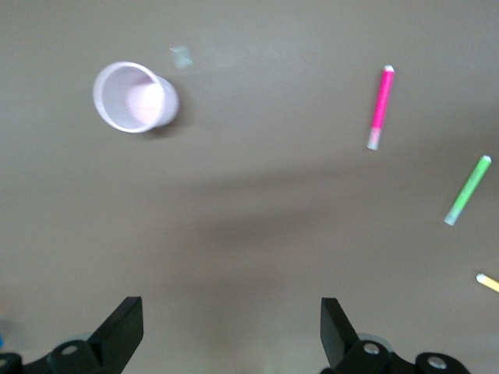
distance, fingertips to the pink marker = 42.7 centimeters.
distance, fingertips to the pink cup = 40.7 centimeters.
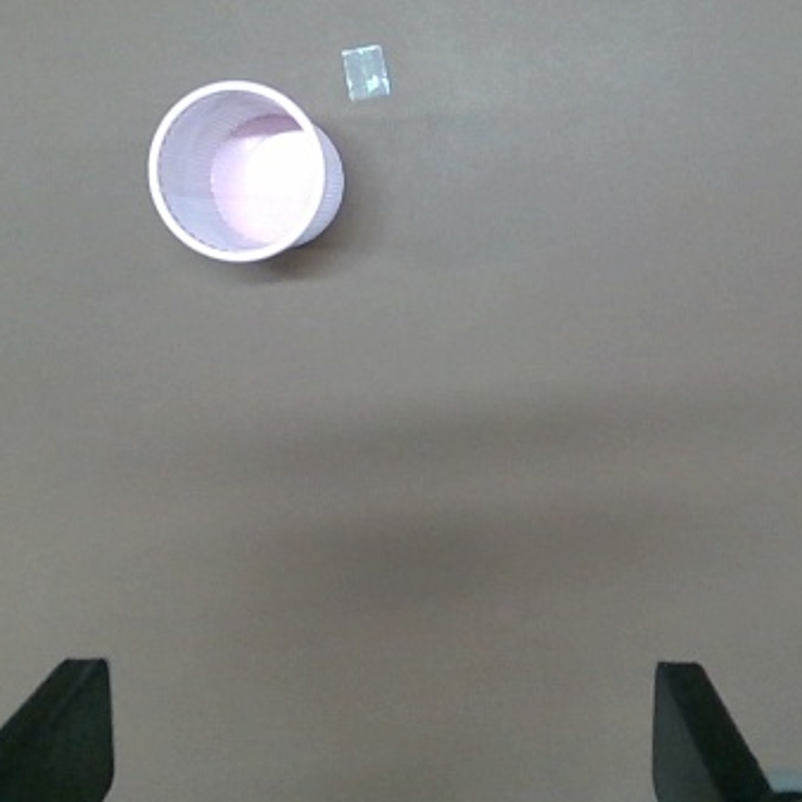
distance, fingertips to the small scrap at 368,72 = 43.3 centimeters.
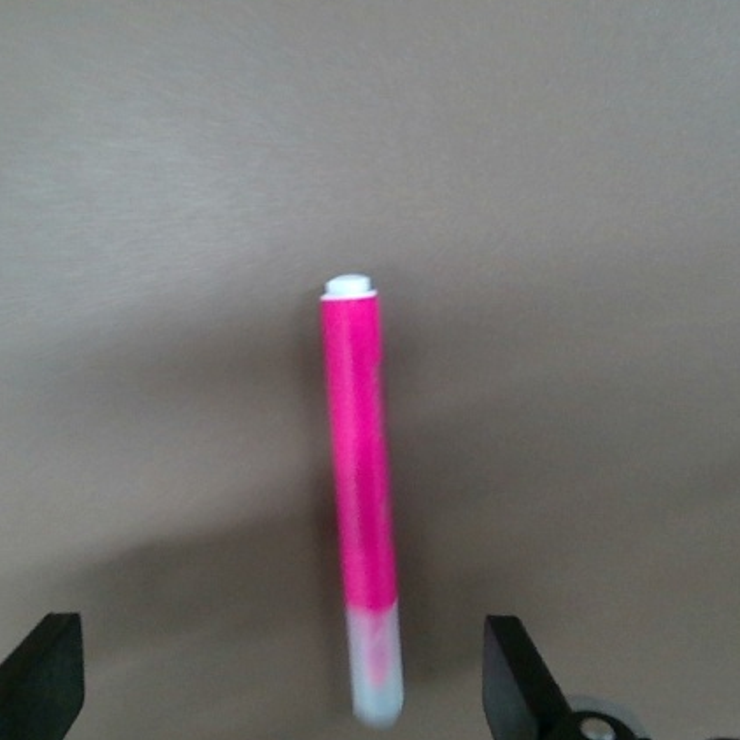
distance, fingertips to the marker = 4.2 centimeters.
